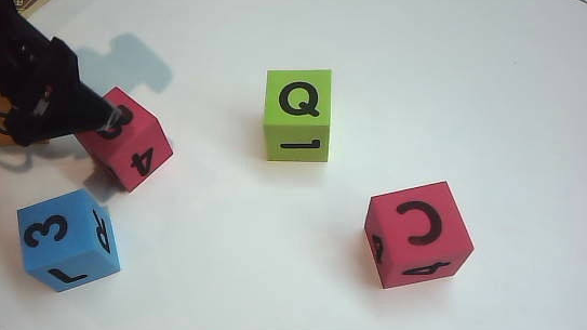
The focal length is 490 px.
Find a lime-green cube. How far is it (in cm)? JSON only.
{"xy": [297, 94], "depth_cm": 37.2}
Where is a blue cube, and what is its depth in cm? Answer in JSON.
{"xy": [66, 235], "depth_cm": 34.1}
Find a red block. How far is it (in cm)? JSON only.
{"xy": [419, 242], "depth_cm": 31.1}
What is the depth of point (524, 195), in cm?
37.0
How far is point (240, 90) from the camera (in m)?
0.443
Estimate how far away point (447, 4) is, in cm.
45.8
